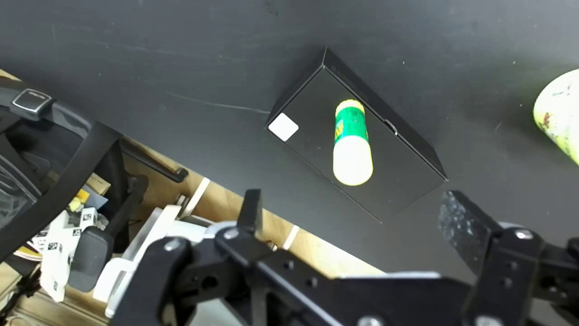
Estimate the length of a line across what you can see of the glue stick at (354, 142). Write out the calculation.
True span ≈ 2.9 cm
Endpoints: (334, 142), (368, 142)
Span in pixels = 368 - 334 = 34 px
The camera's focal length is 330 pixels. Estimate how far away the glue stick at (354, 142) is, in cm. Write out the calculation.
Depth = focal length · true span / span in pixels = 330 · 2.9 / 34 = 28.1 cm
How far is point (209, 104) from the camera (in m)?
0.46
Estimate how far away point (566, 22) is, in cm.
34.8
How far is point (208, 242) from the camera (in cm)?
11.7
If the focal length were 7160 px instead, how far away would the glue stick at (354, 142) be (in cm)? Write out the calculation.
Depth = focal length · true span / span in pixels = 7160 · 2.9 / 34 = 610.7 cm
